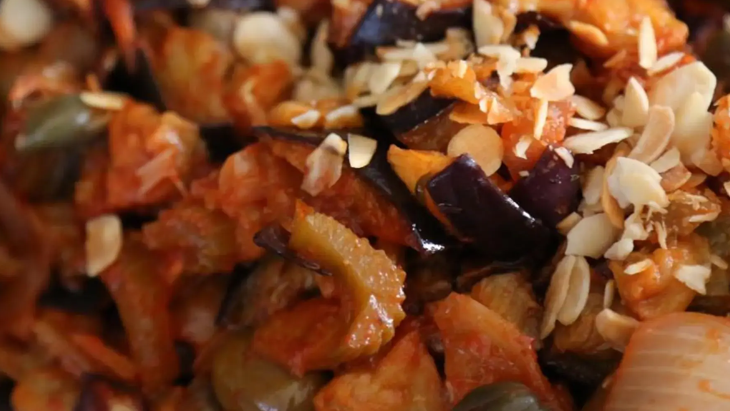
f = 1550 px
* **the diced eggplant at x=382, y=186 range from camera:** 21.9 centimeters
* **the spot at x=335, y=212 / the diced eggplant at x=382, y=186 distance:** 0.8 centimeters
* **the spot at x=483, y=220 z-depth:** 21.3 centimeters
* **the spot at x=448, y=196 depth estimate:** 21.2 centimeters
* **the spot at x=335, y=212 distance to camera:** 22.1 centimeters
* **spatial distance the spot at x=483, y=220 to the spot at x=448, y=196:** 0.6 centimeters
